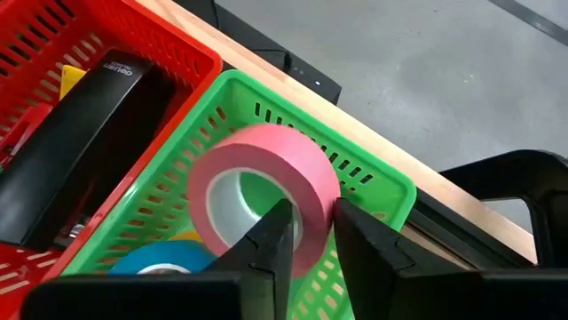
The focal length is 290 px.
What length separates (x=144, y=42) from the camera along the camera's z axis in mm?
169

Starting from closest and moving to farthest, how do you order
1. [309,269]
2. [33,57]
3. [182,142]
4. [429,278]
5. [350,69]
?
[429,278] < [309,269] < [182,142] < [33,57] < [350,69]

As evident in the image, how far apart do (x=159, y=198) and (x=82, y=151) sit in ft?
0.136

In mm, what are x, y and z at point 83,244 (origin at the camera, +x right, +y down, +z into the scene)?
(-87, 35, 121)

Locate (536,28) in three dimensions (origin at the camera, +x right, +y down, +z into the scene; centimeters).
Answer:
(104.0, -55.5, 120.3)

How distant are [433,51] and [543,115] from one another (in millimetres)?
490

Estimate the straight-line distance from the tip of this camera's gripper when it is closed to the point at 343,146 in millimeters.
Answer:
43

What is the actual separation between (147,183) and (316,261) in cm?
8.3

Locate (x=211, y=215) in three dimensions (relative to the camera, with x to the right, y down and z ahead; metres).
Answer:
(-0.031, 0.022, 0.116)

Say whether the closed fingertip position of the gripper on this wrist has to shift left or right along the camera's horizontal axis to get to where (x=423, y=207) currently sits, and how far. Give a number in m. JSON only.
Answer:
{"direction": "right", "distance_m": 0.072}

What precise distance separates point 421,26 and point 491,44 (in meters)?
0.298

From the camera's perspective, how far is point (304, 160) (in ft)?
0.328

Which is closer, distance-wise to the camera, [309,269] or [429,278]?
[429,278]

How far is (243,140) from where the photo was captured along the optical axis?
10.2 cm

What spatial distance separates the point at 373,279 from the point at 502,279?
0.120ft

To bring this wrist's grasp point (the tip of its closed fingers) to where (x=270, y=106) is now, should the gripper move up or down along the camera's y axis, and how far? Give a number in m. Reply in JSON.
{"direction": "up", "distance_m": 0.046}

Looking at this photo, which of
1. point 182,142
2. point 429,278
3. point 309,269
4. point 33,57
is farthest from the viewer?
point 33,57

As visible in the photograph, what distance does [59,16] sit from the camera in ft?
0.540

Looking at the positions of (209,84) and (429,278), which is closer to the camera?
(429,278)

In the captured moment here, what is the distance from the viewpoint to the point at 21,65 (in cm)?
16.2

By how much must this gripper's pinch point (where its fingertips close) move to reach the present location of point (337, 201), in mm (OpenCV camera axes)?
(7, -4, -6)

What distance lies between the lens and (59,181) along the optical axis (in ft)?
0.425

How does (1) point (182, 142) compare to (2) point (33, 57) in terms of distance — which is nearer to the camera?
(1) point (182, 142)

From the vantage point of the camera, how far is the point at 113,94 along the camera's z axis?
0.493 feet

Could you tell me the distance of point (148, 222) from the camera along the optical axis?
14.9 cm

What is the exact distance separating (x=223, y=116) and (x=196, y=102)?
0.022m

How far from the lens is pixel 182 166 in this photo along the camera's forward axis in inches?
5.94
